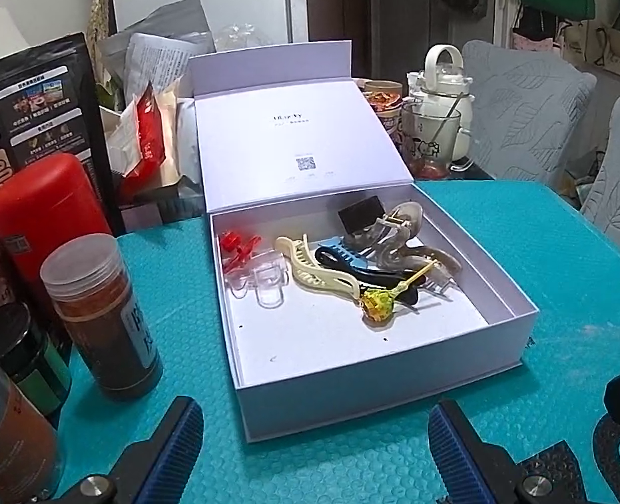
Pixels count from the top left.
The estimated distance from the open lilac gift box at (379,371) to the blue-and-black clip at (347,257) is 7.0 inches.
The desk at (545,244) lies at a distance from pixel (421,108) of about 11.1 inches.
Comparing pixel (32,13) and the stick at (379,304), the smaller distance from the camera belongs to the stick at (379,304).
The estimated depth of the open lilac gift box at (379,371) from the camera is 9.6 inches.
The distance between the lens and the red clip at (237,244) is 15.5 inches.
